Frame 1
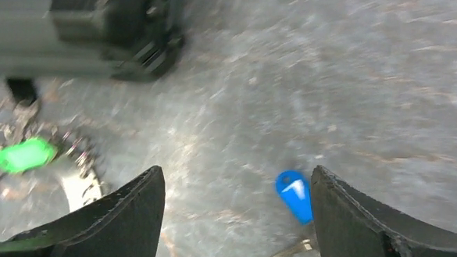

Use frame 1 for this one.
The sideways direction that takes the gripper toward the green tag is left.
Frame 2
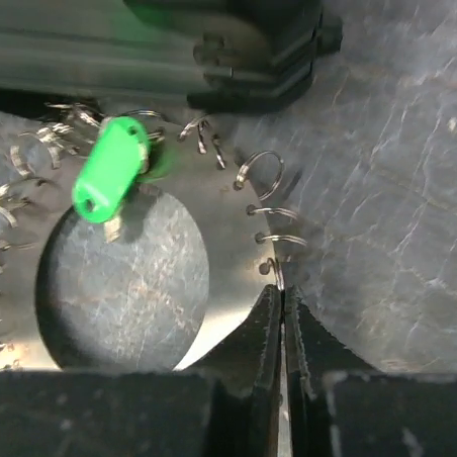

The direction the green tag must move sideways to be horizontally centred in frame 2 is right.
